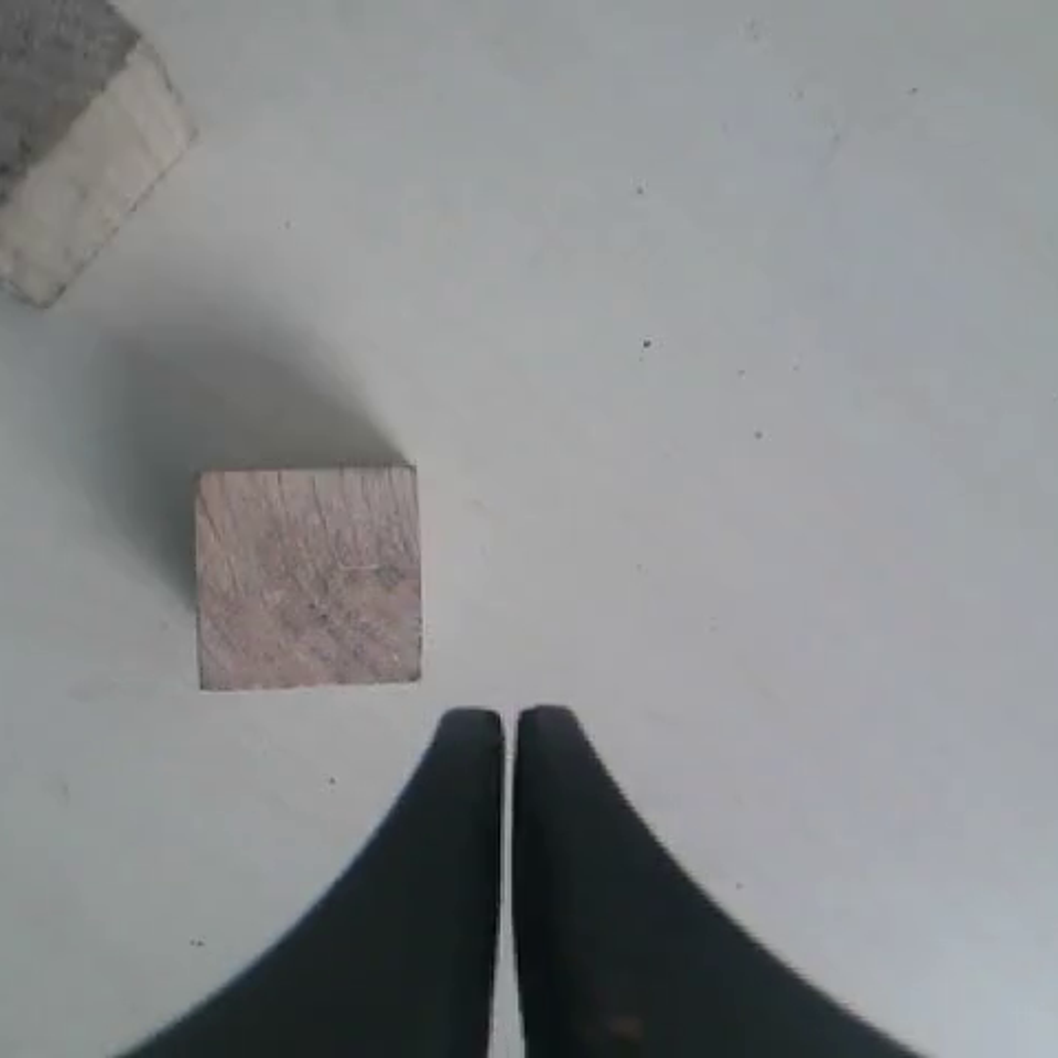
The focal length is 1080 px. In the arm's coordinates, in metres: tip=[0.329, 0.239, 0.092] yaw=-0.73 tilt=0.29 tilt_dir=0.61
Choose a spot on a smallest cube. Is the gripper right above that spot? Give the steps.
Smallest cube: at (311, 574)
Going straight down, the gripper lands at: (455, 595)
Error right in the picture ≈ -0.027 m
Error up in the picture ≈ 0.011 m
Picture right, in the arm's axes = (cos(yaw), sin(yaw)) = (cos(-0.73), sin(-0.73)) = (0.745, -0.667)
Picture up, in the arm's axes = (-sin(yaw), cos(yaw)) = (0.667, 0.745)
Move = error right * picture right + error up * picture up = -0.027 * (0.745, -0.667) + 0.011 * (0.667, 0.745) = (-0.013, 0.026) m
Target = tip + move = (0.329, 0.239) + (-0.013, 0.026) = (0.316, 0.265) m
Length of the move = sqrt((-0.013)^2 + 0.026^2) = 0.029 m
Lined up (within 0.02 m)? 0.029 >= 0.02, so no
